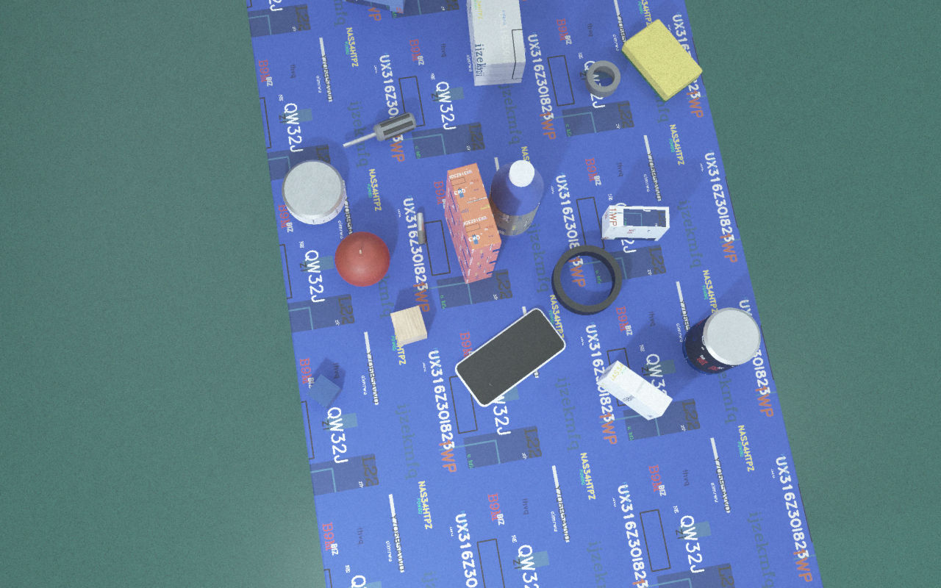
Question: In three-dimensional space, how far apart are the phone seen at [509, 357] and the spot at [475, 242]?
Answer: 0.22 m

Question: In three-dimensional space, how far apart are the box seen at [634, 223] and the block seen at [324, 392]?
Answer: 0.47 m

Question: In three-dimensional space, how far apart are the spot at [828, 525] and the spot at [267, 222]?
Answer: 1.48 m

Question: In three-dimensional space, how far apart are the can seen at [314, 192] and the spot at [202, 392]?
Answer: 1.02 m

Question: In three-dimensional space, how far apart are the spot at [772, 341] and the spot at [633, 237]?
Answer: 1.06 m

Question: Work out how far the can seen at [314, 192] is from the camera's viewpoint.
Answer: 1.29 m

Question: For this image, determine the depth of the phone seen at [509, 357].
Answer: 1.28 m

